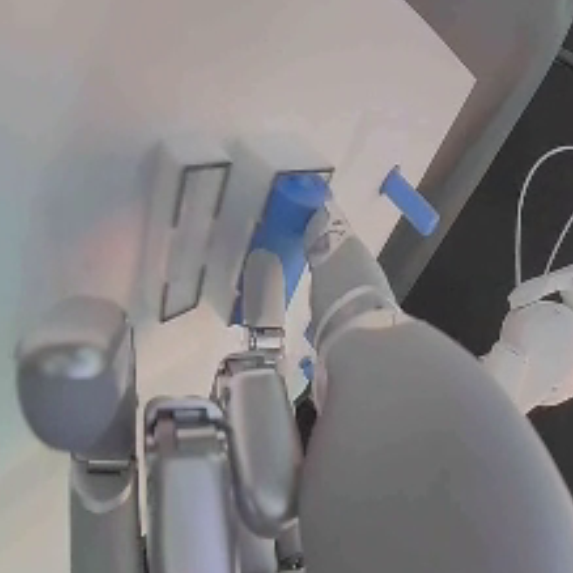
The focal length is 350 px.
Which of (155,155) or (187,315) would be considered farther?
(187,315)

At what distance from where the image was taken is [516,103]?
1.546ft

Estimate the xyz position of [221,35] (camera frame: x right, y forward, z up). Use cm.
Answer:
(-2.0, 9.6, 5.9)

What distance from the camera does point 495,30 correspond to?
23.6 cm

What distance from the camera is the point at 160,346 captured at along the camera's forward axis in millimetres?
162

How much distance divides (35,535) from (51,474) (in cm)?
4.9

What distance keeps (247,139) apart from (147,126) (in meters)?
0.042

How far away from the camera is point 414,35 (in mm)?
164

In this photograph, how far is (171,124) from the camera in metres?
0.102

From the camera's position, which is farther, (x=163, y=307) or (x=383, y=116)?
(x=383, y=116)

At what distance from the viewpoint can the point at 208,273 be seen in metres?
0.138

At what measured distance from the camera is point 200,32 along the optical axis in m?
0.091

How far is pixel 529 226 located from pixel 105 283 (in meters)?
0.769

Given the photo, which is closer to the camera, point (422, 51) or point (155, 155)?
point (155, 155)

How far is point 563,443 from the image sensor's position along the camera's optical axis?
79.1 centimetres

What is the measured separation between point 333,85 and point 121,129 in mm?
91

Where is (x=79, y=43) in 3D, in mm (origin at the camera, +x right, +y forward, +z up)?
(-47, 69, 45)

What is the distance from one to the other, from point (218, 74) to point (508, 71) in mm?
385

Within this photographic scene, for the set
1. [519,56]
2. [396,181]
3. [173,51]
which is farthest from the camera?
[519,56]

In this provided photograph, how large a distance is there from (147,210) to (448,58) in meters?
0.206

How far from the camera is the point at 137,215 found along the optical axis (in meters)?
0.111

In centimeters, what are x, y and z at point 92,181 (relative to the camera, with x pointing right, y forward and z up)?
(-5.4, 9.2, 2.5)

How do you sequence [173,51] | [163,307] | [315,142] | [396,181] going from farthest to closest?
[396,181], [315,142], [163,307], [173,51]
